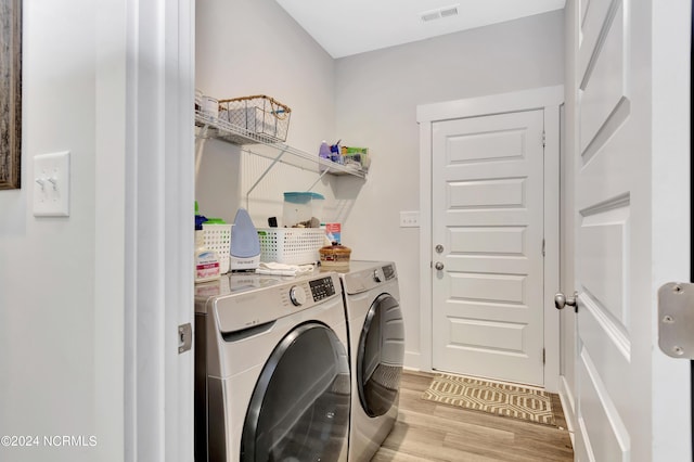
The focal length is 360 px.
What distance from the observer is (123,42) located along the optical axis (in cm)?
54

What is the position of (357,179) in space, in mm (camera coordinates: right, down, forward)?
(84, -418, 2928)

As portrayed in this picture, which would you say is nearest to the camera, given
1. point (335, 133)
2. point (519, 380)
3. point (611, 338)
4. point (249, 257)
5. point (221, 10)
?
point (611, 338)

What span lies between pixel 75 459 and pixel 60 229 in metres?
0.39

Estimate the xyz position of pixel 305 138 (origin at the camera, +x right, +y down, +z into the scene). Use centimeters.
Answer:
(-30, -67, 262)

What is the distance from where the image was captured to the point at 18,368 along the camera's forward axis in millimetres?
698

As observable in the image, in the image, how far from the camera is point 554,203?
2.38m

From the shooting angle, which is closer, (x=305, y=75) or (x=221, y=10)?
(x=221, y=10)

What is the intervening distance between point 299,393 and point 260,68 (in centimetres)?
185

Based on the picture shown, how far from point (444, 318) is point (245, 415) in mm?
2012

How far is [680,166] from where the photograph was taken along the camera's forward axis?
0.44 metres

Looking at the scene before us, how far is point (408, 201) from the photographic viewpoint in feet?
9.10

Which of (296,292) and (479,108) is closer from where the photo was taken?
(296,292)

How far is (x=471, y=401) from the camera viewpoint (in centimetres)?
224

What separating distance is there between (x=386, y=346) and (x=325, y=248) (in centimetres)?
56

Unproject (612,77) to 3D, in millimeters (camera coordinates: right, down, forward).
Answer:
(496, -287, 676)

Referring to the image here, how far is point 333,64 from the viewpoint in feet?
9.87

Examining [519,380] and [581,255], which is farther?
[519,380]

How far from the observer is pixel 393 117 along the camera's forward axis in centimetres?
282

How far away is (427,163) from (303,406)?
6.67ft

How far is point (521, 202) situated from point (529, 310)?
739 millimetres

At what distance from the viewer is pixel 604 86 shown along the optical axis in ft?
2.42

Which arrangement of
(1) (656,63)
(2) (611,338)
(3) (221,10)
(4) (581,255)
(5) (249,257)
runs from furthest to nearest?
(3) (221,10) → (5) (249,257) → (4) (581,255) → (2) (611,338) → (1) (656,63)
